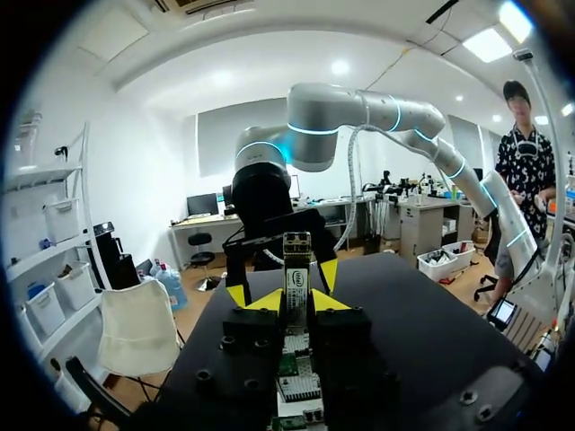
the point at 146,184 depth from viewpoint: 1.88m
viewer distance to the optical module @ 296,259: 0.10m
est. distance the point at 146,184 to the optical module @ 296,259: 2.69m
measured depth of the point at 185,171: 2.85m
the point at 295,189 to the point at 185,171 dist: 1.98m
